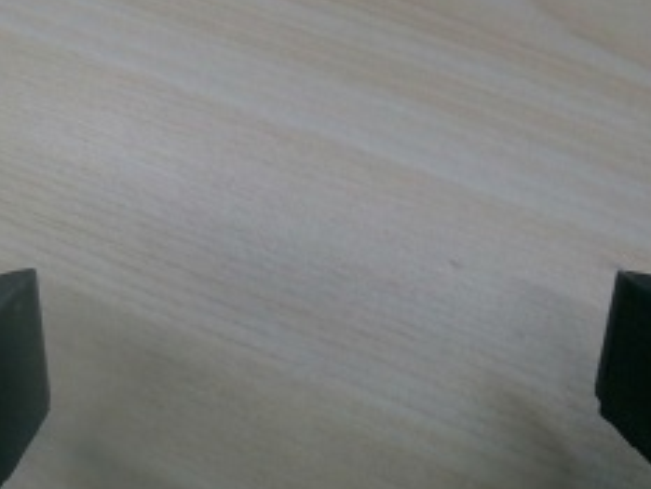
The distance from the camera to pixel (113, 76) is 5.3in.
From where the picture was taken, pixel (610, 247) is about 5.0in away.
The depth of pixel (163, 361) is 4.2in.
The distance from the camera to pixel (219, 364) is 4.3in.
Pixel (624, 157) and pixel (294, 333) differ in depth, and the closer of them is pixel (294, 333).
